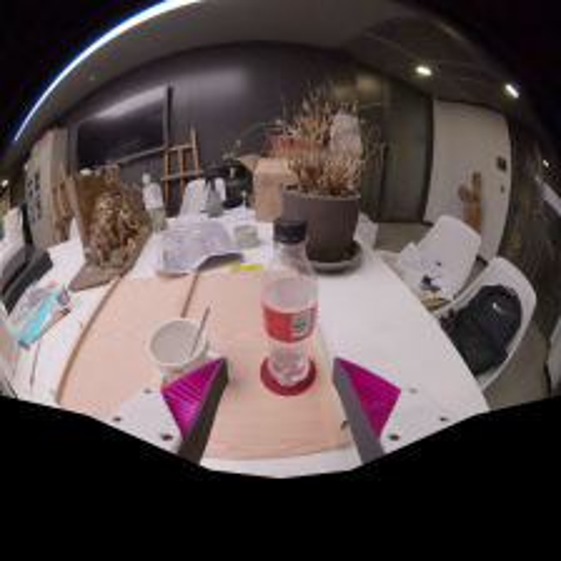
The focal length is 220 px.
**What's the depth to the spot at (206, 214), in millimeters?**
Roughly 976 millimeters from the viewpoint.

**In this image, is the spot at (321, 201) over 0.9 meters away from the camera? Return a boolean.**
false

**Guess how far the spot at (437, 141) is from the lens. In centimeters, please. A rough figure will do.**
It's 242 centimeters away.

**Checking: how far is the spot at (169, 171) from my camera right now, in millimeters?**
Maybe 2029 millimeters.

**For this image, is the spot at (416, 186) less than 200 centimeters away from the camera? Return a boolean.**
false

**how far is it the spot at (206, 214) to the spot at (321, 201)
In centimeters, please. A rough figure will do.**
About 68 centimeters, straight-line.

